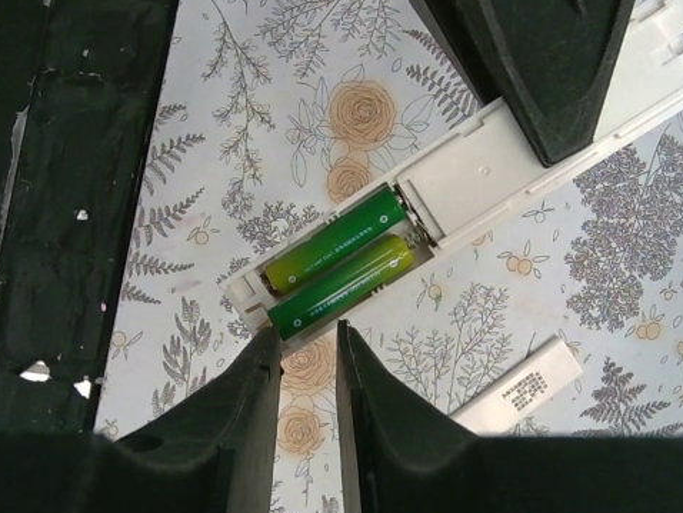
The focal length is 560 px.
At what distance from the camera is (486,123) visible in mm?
151

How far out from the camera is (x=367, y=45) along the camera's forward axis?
0.328 m

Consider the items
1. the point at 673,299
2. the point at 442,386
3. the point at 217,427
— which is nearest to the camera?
the point at 217,427

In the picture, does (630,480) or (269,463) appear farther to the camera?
(269,463)

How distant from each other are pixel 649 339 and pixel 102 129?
1.161 feet

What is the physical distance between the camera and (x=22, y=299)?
0.300 meters

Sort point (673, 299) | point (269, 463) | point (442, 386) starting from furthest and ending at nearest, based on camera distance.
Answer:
point (673, 299)
point (442, 386)
point (269, 463)

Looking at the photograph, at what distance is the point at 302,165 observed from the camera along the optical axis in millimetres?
323

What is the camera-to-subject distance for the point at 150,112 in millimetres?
311

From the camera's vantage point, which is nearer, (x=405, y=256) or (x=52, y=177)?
(x=405, y=256)

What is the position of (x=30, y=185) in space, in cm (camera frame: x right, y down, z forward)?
(-17.1, -3.9, 29.9)

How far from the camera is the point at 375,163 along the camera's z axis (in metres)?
0.330

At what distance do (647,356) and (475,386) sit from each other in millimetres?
115

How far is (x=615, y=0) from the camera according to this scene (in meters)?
0.139

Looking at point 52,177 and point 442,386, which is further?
point 442,386

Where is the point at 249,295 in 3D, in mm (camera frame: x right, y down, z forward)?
(-27, 11, 161)

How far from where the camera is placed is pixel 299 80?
0.321 m

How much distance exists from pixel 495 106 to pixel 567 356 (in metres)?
0.240

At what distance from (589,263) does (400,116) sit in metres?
0.148

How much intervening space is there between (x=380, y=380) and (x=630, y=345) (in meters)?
0.311

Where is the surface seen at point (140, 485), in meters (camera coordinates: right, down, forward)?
(-0.016, 0.018, 0.044)

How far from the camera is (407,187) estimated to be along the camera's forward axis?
154 mm

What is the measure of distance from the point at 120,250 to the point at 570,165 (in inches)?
9.60
